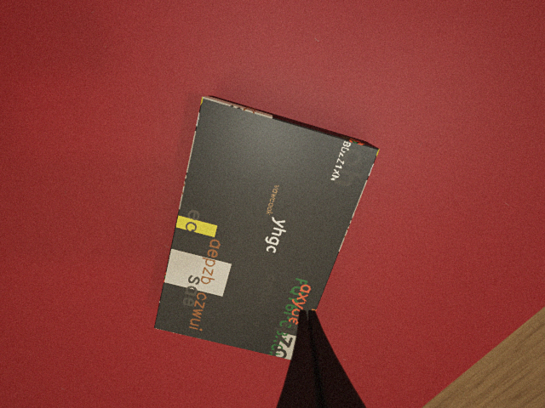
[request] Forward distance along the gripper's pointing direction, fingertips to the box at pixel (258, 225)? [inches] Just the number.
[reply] 4.0
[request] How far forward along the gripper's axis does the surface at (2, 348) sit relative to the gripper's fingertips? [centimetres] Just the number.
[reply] 13.2
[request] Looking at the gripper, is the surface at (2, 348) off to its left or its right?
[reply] left
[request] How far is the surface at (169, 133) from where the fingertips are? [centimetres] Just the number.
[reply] 16.5
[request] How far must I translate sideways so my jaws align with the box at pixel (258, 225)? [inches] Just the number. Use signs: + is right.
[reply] -0.9
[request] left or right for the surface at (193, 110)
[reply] left
